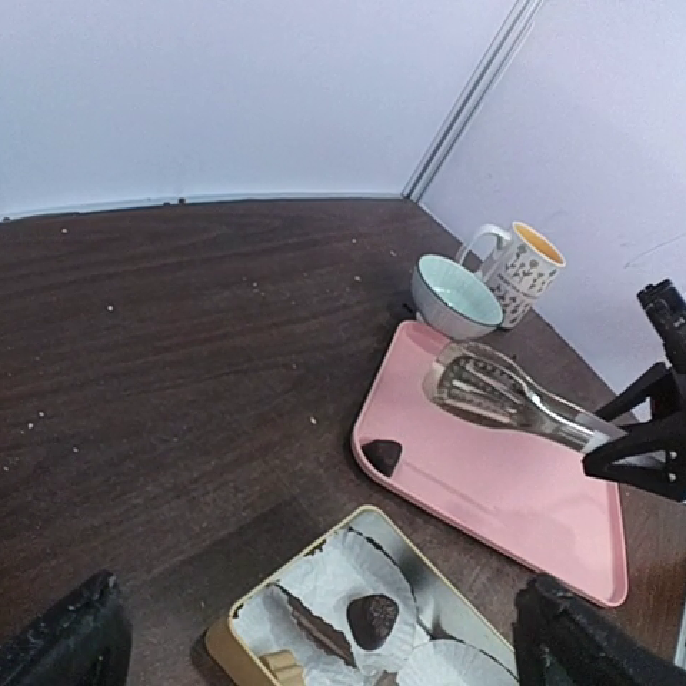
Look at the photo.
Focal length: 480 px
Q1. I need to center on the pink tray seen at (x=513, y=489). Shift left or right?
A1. Right

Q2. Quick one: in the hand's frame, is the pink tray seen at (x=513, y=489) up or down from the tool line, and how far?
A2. Down 184 millimetres

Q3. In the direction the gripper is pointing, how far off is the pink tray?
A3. 251 millimetres

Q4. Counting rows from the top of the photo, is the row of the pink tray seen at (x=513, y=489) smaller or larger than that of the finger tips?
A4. Smaller

